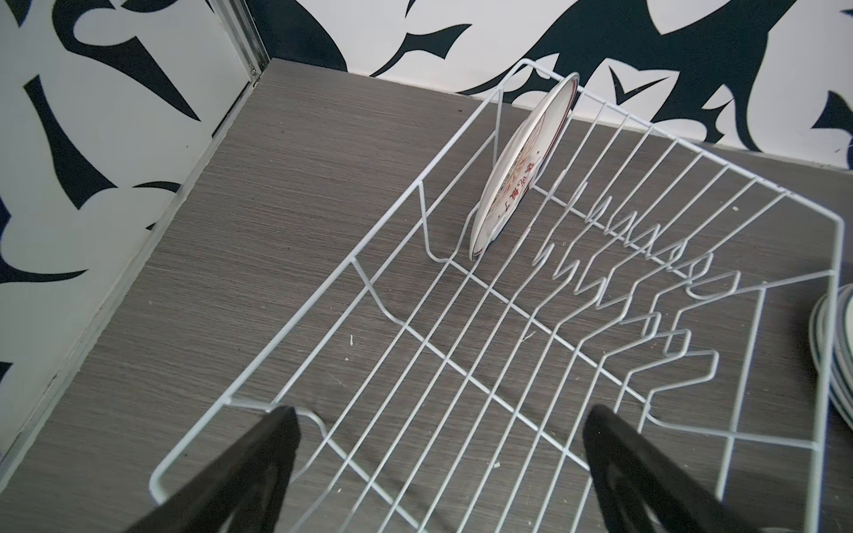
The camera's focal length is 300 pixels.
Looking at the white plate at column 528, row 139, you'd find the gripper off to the left in this shot.
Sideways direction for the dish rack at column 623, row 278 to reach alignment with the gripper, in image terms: left.
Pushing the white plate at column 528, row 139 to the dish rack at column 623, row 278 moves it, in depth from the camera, farther
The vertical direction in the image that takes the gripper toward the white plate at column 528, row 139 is up.
